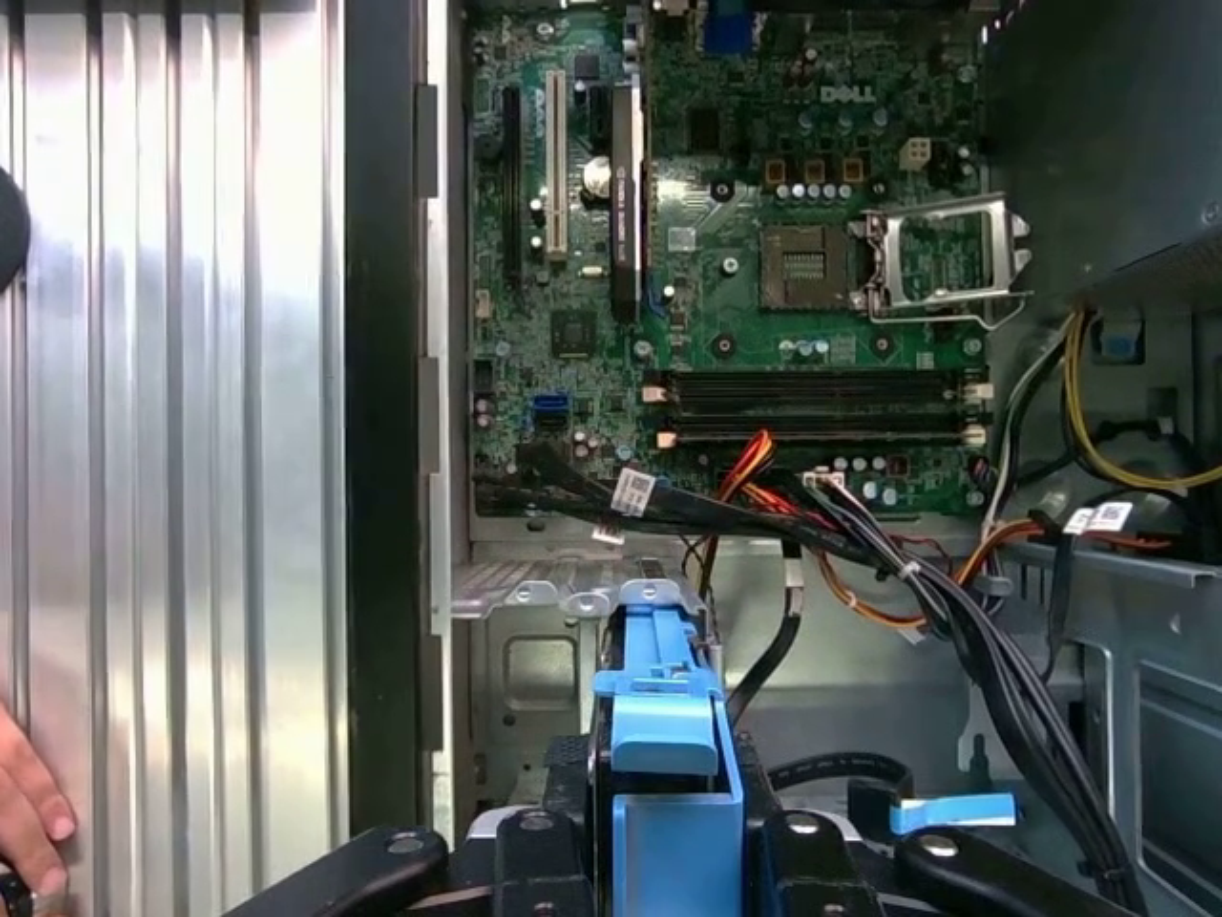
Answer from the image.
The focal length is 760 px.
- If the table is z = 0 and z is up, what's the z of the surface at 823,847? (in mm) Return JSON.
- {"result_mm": 271}
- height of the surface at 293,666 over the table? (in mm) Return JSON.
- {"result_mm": 0}
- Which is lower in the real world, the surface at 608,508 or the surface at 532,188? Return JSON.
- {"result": "surface at 532,188"}
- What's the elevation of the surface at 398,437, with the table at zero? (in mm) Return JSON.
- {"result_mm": 172}
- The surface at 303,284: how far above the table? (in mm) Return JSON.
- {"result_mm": 0}
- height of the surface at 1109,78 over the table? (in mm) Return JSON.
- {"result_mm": 94}
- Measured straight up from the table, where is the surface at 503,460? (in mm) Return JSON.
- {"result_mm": 18}
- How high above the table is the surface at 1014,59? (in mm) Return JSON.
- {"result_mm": 31}
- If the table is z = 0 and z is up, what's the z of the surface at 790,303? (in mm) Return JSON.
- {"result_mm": 15}
